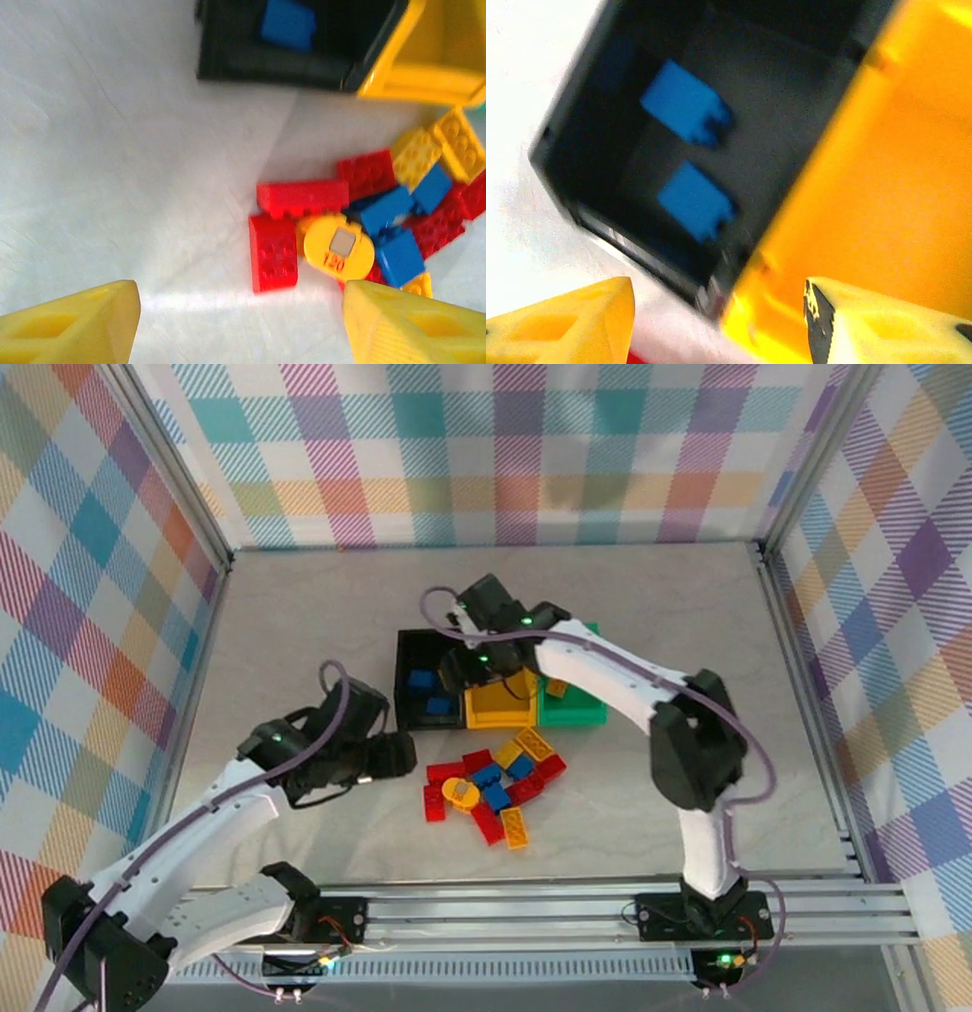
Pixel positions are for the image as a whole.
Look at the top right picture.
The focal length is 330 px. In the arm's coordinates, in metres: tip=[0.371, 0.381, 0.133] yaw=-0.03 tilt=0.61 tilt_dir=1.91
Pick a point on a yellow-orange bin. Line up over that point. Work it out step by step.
Yellow-orange bin: at (899, 154)
Where the gripper would land: (741, 268)
Gap right in the picture ≈ 0.079 m
Gap up in the picture ≈ 0.053 m
Picture right, in the arm's axes = (cos(yaw), sin(yaw)) = (cos(-0.03), sin(-0.03)) = (1.000, -0.030)
Picture up, in the arm's axes = (-sin(yaw), cos(yaw)) = (0.030, 1.000)
Move = gap right * picture right + gap up * picture up = 0.079 * (1.000, -0.030) + 0.053 * (0.030, 1.000) = (0.081, 0.051) m
Target = tip + move = (0.371, 0.381) + (0.081, 0.051) = (0.452, 0.432) m
Length of the move = sqrt(0.081^2 + 0.051^2) = 0.096 m
Lined up already (within 0.02 m)? 0.096 >= 0.02, so no
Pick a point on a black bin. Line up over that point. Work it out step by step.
Black bin: at (593, 96)
Where the gripper would land: (741, 268)
Gap right in the picture ≈ -0.077 m
Gap up in the picture ≈ 0.082 m
Picture right, in the arm's axes = (cos(yaw), sin(yaw)) = (cos(-0.03), sin(-0.03)) = (1.000, -0.030)
Picture up, in the arm's axes = (-sin(yaw), cos(yaw)) = (0.030, 1.000)
Move = gap right * picture right + gap up * picture up = -0.077 * (1.000, -0.030) + 0.082 * (0.030, 1.000) = (-0.075, 0.084) m
Target = tip + move = (0.371, 0.381) + (-0.075, 0.084) = (0.296, 0.465) m
Length of the move = sqrt((-0.075)^2 + 0.084^2) = 0.113 m
Lined up already (within 0.02 m)? 0.113 >= 0.02, so no
